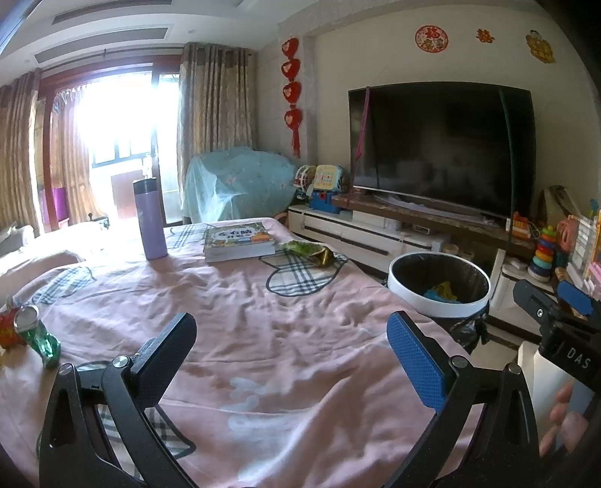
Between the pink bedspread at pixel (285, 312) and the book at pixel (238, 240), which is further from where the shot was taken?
The book.
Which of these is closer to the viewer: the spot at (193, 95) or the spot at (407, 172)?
The spot at (407, 172).
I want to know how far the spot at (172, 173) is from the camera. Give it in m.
About 2.20m.
